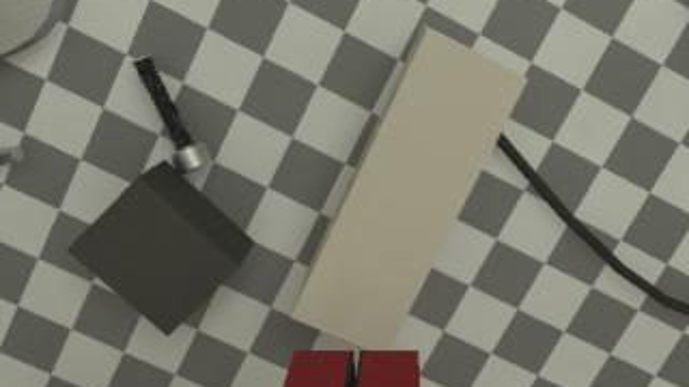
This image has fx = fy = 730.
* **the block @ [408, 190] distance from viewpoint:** 8.8 inches.
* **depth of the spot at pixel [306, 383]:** 5.1 inches.
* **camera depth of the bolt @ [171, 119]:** 10.2 inches.
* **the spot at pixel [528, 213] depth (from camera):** 10.5 inches.
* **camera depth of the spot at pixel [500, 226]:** 10.6 inches.
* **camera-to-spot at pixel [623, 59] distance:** 9.8 inches.
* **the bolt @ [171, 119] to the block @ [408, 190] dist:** 3.5 inches.
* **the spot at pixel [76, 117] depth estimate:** 10.7 inches.
